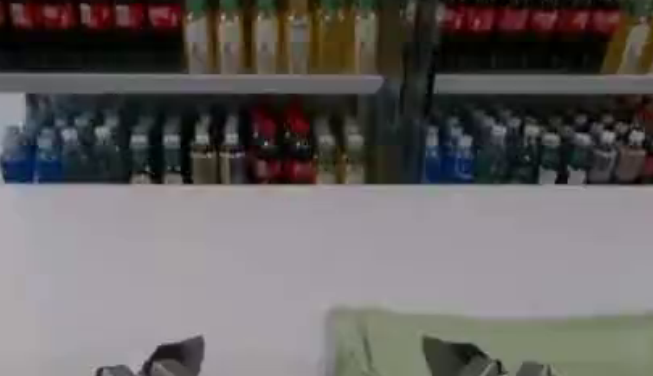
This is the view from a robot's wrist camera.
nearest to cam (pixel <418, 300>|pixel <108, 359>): Pixel <108, 359>
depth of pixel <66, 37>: 109.6 cm
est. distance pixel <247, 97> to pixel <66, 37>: 45.8 cm
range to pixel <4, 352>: 29.3 cm
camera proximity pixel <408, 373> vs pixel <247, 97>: Pixel <408, 373>
